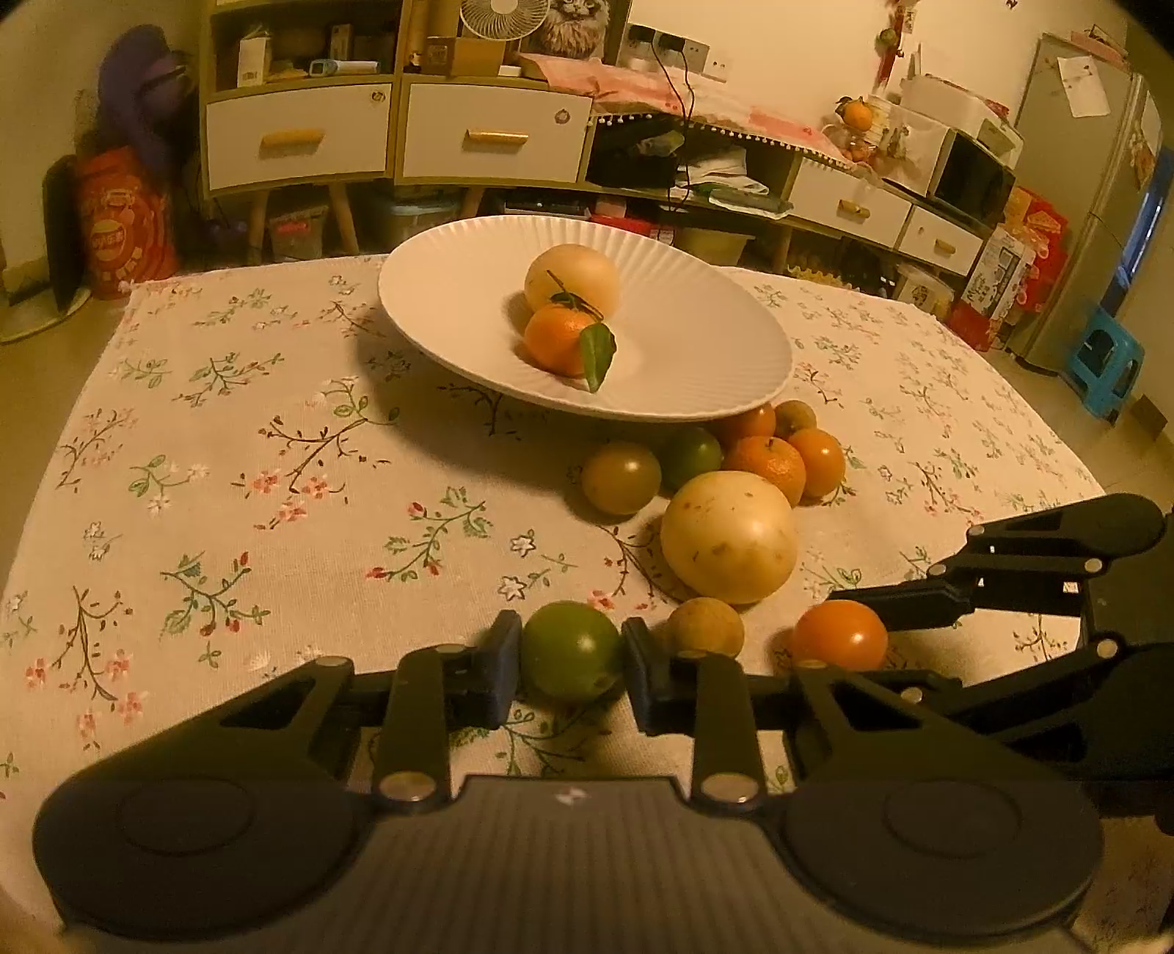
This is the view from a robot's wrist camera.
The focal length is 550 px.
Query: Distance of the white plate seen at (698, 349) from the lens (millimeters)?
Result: Its depth is about 285 millimeters.
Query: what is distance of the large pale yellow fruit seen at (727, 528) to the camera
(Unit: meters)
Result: Maybe 0.177 meters.
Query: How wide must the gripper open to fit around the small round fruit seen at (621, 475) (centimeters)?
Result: Roughly 3.1 centimeters.
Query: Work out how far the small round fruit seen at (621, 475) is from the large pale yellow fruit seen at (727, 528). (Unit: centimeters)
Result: My estimate is 4.6 centimeters.
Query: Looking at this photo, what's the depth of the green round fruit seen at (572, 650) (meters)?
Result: The camera is 0.143 meters from the green round fruit seen at (572, 650).
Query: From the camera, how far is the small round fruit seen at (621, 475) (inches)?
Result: About 8.0 inches from the camera.
